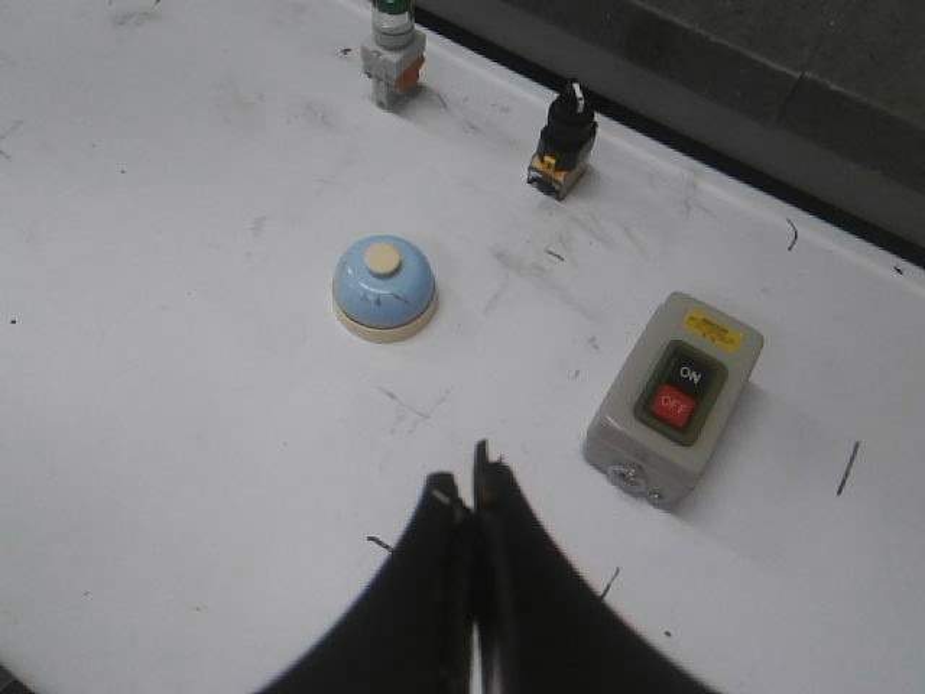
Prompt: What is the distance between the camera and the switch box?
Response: 13.6 inches

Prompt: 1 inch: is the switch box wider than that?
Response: yes

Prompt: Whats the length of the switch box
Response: 4.3 inches

